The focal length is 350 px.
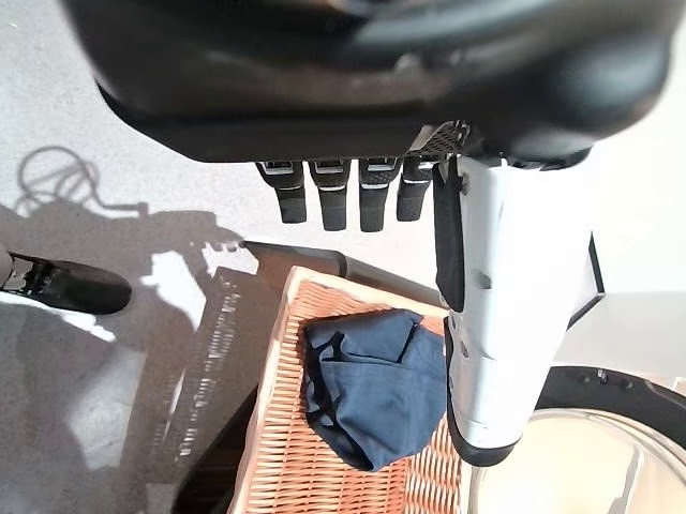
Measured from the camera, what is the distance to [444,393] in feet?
1.072

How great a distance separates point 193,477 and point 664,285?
1311 mm

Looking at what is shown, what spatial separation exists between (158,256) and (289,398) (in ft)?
0.972

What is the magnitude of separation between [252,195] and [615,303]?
3.699ft

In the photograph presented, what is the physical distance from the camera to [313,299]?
0.291m

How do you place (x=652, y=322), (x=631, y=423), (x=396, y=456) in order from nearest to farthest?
(x=396, y=456) < (x=631, y=423) < (x=652, y=322)

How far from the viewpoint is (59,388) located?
39.4cm

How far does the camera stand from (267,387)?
10.19 inches

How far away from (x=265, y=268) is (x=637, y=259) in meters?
1.162

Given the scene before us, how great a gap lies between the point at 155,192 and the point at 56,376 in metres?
0.249

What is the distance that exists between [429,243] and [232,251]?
43.5 cm

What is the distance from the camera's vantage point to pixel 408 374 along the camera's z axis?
299 mm

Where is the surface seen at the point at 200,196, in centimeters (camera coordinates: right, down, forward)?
(-22.3, -8.1, 50.8)

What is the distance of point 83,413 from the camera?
40.3 centimetres

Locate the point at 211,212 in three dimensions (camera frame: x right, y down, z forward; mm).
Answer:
(-210, -58, 515)

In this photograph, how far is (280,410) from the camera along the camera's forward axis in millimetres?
288

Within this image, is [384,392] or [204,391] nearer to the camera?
[384,392]

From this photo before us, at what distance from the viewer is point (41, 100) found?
0.416 metres

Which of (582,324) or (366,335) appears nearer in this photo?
(366,335)

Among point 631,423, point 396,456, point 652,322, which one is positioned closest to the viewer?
point 396,456

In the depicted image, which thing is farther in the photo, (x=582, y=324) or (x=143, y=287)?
(x=582, y=324)

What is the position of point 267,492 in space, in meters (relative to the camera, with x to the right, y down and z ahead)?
(-0.067, 0.191, 0.273)

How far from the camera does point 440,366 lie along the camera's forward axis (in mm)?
328
